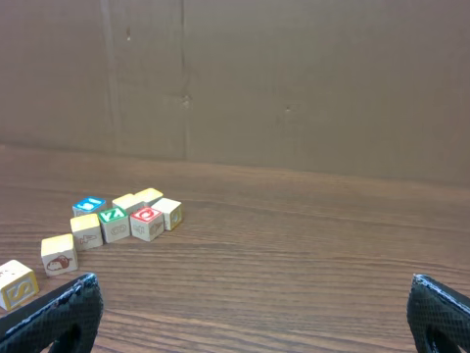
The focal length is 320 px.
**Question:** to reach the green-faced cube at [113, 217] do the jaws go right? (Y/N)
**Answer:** N

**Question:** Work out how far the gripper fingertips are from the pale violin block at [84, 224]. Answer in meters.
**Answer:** Around 0.349 meters, I'd say.

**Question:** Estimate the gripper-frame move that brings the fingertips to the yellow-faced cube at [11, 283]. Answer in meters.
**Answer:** You'd move 0.226 meters to the left, 0.143 meters down and 0.151 meters forward.

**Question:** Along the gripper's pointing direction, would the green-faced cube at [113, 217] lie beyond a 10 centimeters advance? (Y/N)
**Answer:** Y

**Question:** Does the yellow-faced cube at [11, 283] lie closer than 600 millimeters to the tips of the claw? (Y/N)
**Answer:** Y

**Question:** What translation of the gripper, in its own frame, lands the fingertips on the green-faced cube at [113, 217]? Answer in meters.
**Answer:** In the end effector's own frame, reaching the green-faced cube at [113, 217] takes a move of 0.176 meters to the left, 0.141 meters down and 0.265 meters forward.

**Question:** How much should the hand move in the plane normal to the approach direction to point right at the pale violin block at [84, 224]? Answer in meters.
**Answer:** The in-plane displacement from the gripper axis to the pale violin block at [84, 224] amounts to 0.203 meters to the left and 0.139 meters down.

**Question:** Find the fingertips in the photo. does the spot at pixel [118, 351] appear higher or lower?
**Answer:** The spot at pixel [118, 351] is lower in the photo.

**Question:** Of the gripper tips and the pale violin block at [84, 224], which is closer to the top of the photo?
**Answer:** The pale violin block at [84, 224] is nearer the top of the photo than the gripper tips.

